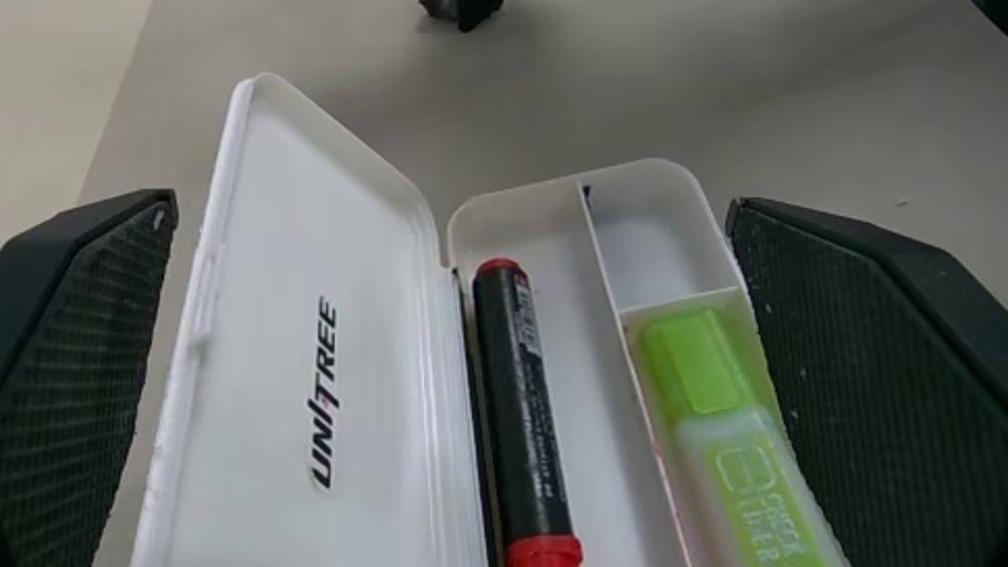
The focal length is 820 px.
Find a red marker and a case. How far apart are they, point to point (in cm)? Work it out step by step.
Red marker: at (541, 551), depth ≈ 19.4 cm
Case: at (310, 530), depth ≈ 16.8 cm
Difference in the image plane ≈ 5.5 cm
Depth difference = 19.4 − 16.8 = 2.6 cm
Distance = √(difference in the image plane² + depth difference²) = √(5.5² + 2.6²) = 6.1 cm
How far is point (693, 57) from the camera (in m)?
0.33
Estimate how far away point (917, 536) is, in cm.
6.7
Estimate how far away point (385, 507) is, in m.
0.19
